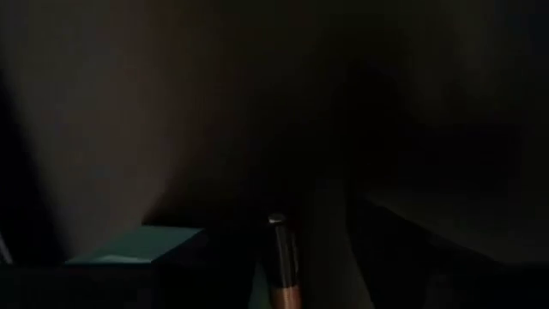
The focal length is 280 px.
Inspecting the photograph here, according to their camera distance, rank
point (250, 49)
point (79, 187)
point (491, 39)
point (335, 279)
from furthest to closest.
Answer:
point (79, 187) > point (335, 279) > point (250, 49) > point (491, 39)

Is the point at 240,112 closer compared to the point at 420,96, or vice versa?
the point at 420,96

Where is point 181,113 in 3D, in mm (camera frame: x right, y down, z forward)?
(-43, -20, 126)

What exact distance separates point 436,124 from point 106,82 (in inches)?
5.67

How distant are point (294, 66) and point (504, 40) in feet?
0.216

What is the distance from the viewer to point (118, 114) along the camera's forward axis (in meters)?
0.137

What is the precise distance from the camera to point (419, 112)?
9.7 cm

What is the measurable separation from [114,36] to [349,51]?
0.102 m

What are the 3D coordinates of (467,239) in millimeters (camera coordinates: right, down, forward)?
(74, 32, 106)

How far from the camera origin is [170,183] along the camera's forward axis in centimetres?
14.1

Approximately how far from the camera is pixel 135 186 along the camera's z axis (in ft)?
0.489

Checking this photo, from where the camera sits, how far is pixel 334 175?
11.4cm

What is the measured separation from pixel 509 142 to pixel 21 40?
0.720 ft

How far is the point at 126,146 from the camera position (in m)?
0.142

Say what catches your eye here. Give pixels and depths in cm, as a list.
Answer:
- battery [280,257]: 12.8 cm

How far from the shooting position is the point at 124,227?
16.2cm

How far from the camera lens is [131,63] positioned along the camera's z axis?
125mm

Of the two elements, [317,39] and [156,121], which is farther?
[156,121]
